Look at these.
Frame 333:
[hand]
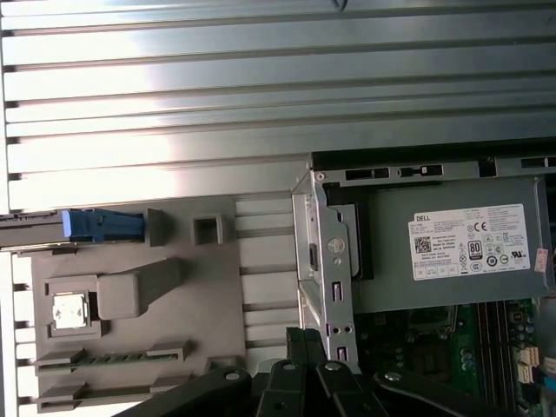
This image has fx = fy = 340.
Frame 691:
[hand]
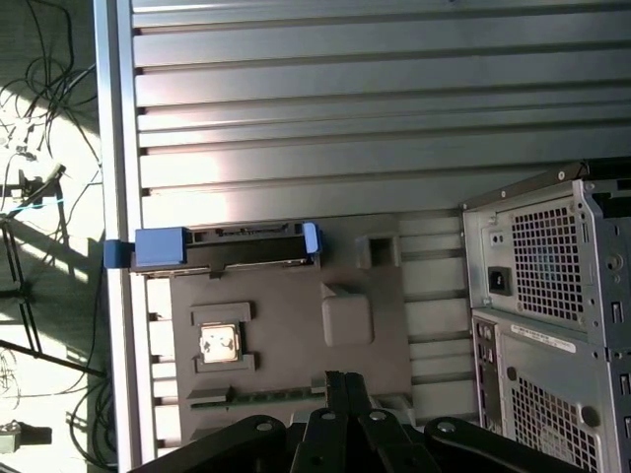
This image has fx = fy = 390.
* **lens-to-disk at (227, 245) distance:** 21.9 cm
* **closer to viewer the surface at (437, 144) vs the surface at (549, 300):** the surface at (549, 300)
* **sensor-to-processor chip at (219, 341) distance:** 35.0 cm
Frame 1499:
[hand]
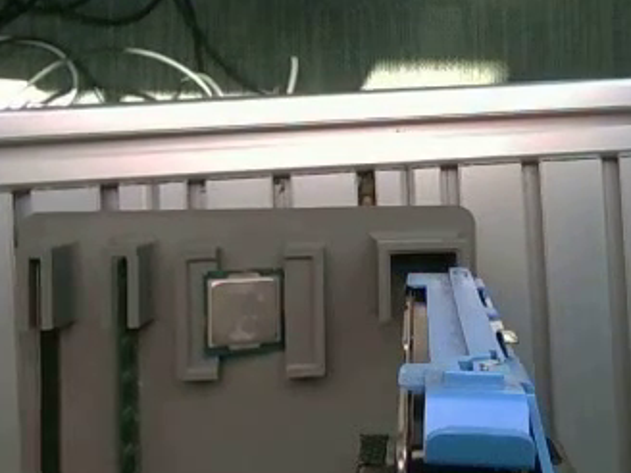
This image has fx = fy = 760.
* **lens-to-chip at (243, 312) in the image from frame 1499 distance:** 35.2 cm
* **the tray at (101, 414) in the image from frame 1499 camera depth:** 36.3 cm
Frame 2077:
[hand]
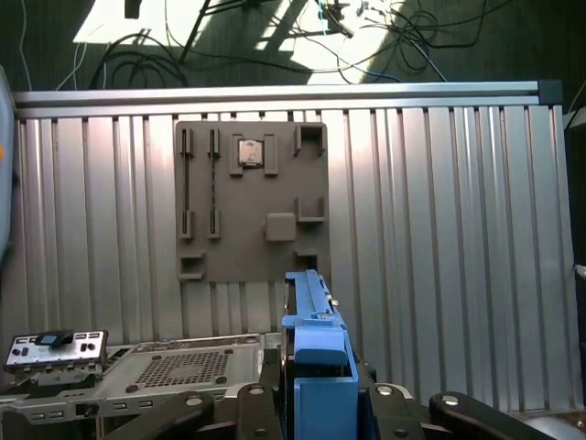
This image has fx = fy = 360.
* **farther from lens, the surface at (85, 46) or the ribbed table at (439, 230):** the surface at (85, 46)
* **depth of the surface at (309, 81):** 137.1 cm
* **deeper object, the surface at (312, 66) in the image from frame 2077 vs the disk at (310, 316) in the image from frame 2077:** the surface at (312, 66) in the image from frame 2077
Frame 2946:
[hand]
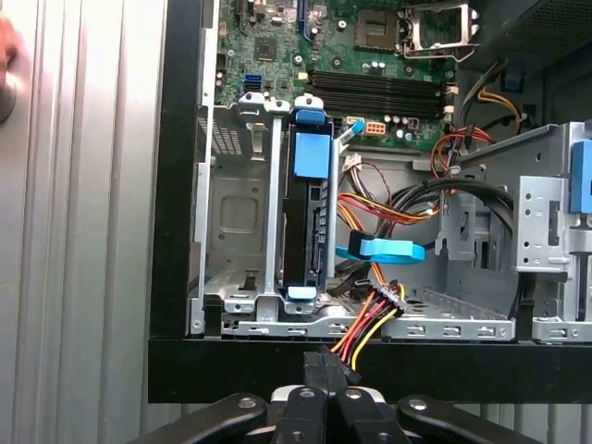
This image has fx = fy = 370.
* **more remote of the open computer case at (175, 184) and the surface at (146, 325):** the surface at (146, 325)
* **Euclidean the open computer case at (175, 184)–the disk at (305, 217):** 7.8 cm
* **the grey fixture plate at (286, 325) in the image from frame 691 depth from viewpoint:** 36.4 cm
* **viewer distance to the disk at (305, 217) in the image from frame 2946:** 22.5 cm
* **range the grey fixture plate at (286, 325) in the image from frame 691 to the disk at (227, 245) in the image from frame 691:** 16.5 cm
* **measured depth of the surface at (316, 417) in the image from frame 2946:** 9.3 cm
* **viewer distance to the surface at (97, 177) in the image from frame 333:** 37.3 cm
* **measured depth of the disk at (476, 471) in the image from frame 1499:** 11.9 cm
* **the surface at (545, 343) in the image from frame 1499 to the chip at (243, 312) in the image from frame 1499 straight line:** 14.5 cm
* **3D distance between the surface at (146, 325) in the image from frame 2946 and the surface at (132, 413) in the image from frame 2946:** 8.9 cm
